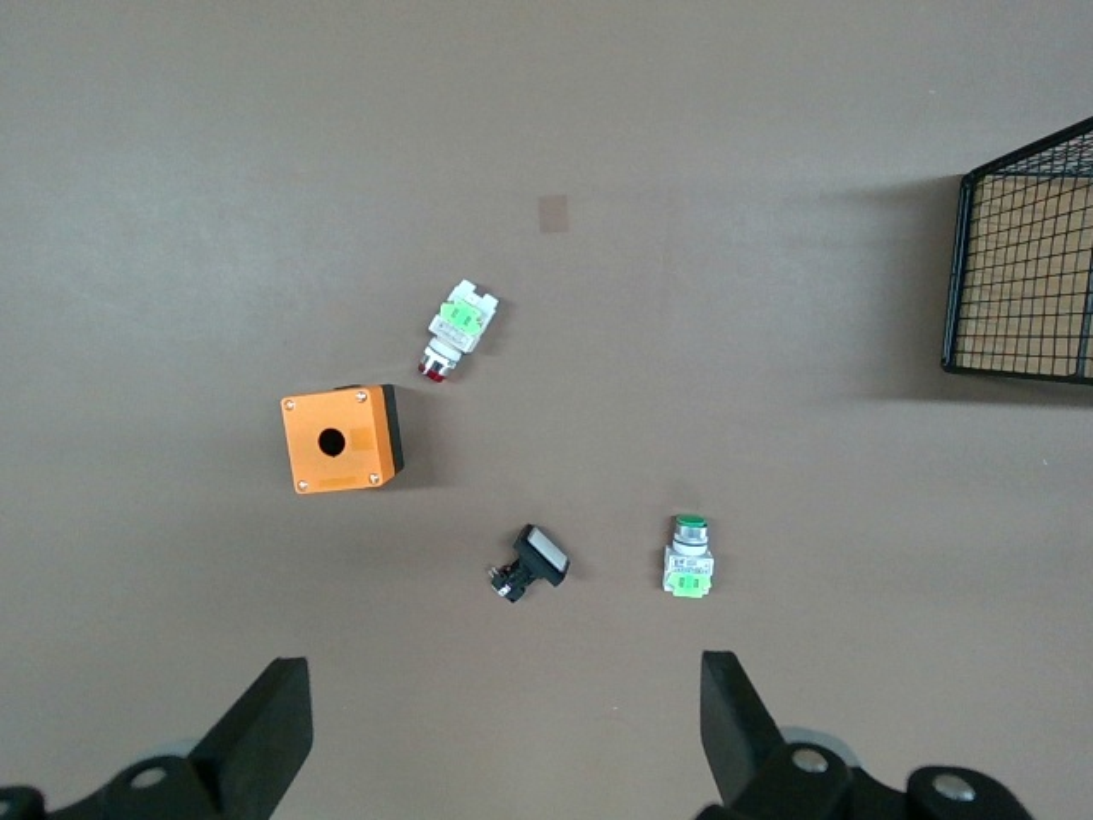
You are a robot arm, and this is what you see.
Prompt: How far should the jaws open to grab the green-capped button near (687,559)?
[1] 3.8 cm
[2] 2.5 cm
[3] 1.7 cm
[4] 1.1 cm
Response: [1]

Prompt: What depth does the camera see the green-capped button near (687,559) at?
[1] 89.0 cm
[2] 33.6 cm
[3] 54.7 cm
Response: [3]

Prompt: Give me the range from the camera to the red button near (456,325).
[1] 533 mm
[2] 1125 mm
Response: [1]

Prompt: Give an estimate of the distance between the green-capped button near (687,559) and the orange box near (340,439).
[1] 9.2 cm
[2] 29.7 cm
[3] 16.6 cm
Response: [2]

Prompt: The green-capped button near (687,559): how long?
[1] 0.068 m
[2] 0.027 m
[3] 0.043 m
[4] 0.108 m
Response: [1]

